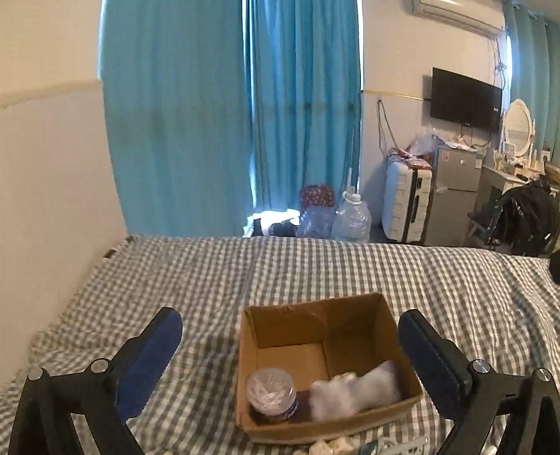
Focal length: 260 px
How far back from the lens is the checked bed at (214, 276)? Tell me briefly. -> That's 59.4 centimetres.
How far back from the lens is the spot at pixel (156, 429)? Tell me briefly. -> That's 25.3 centimetres.
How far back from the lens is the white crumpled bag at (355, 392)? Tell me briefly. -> That's 29.1 centimetres.
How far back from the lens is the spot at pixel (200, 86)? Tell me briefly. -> That's 124.2 centimetres.
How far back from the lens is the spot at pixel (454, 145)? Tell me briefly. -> That's 157.1 centimetres.
